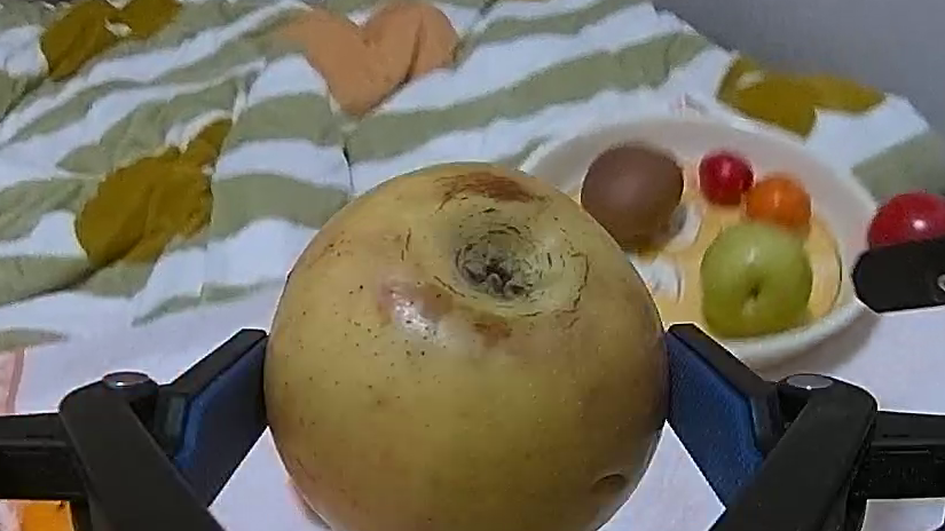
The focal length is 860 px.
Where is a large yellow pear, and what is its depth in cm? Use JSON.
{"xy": [464, 365], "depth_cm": 11.3}
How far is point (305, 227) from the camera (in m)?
0.72
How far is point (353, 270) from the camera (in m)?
0.12
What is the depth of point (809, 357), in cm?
38.2
